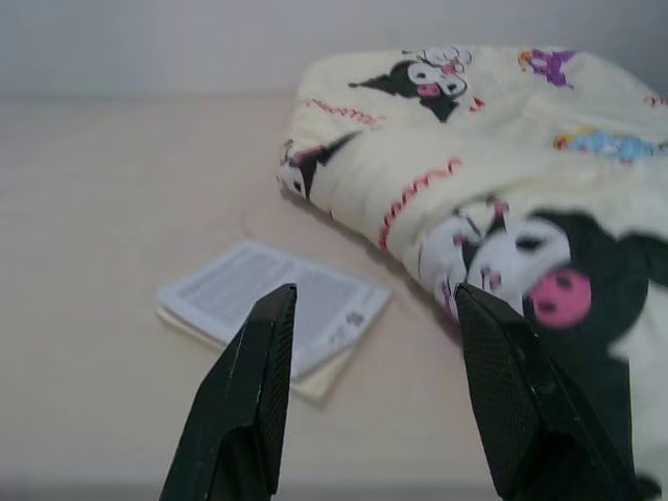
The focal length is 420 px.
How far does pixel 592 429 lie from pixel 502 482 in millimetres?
24

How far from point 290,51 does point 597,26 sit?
630mm

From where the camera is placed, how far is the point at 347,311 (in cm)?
39.4

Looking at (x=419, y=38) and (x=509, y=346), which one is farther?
(x=419, y=38)

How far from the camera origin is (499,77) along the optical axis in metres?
0.751

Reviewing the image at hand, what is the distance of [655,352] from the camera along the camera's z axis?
0.806 feet

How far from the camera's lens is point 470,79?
0.746m

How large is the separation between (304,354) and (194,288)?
143mm

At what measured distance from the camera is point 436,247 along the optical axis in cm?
35.7

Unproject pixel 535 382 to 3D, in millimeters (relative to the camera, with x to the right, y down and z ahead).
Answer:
(34, 24, 72)

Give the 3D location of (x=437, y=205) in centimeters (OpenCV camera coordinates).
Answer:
(9.0, -3.5, 37.2)

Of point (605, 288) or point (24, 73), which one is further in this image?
point (24, 73)

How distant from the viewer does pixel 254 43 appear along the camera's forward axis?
0.883m

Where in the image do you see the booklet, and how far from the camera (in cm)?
(326,305), 40.1 cm

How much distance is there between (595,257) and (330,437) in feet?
0.757

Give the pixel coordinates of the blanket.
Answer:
(501, 188)

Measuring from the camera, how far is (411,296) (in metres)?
0.415

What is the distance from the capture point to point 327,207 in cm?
50.3

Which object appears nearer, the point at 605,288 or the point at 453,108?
the point at 605,288
